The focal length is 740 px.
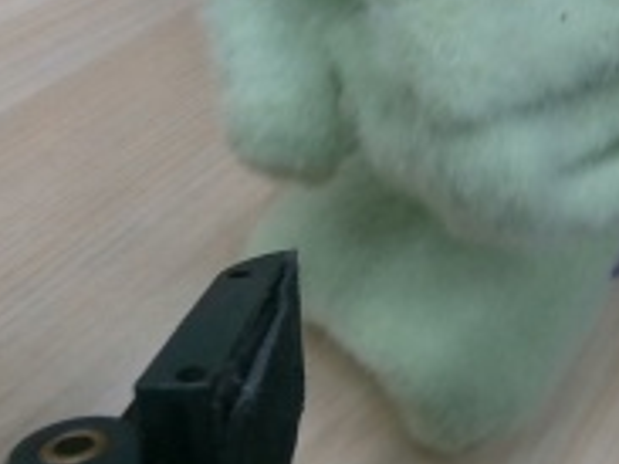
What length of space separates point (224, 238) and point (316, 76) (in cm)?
7.1

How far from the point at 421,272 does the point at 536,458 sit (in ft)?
0.152

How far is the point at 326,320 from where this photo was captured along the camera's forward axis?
0.154 meters

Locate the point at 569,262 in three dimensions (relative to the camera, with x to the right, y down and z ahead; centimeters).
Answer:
(5.5, 0.6, 14.9)

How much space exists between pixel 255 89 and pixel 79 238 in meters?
0.079

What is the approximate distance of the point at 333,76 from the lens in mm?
114

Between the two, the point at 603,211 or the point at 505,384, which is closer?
the point at 603,211

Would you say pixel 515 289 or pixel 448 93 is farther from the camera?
pixel 515 289

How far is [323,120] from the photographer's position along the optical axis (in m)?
0.115

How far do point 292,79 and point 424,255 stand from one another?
0.174ft

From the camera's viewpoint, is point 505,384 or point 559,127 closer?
point 559,127

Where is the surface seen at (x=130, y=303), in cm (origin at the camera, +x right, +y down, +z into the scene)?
(-3.8, 1.5, 16.7)

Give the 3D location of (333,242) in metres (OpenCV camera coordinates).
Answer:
(0.006, 0.002, 0.159)

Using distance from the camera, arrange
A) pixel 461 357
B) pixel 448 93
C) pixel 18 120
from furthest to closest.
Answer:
1. pixel 18 120
2. pixel 461 357
3. pixel 448 93

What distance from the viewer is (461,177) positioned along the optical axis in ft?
0.325

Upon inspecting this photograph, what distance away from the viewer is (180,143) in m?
0.193

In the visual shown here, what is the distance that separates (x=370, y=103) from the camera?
108 millimetres

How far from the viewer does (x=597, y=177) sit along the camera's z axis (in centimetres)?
10.5

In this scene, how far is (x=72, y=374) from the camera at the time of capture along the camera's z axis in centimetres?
15.7

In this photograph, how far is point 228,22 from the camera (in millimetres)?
115

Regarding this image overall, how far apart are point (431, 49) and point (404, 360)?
0.065m

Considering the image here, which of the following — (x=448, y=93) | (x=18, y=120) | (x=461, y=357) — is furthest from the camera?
(x=18, y=120)

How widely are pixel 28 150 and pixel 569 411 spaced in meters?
0.141
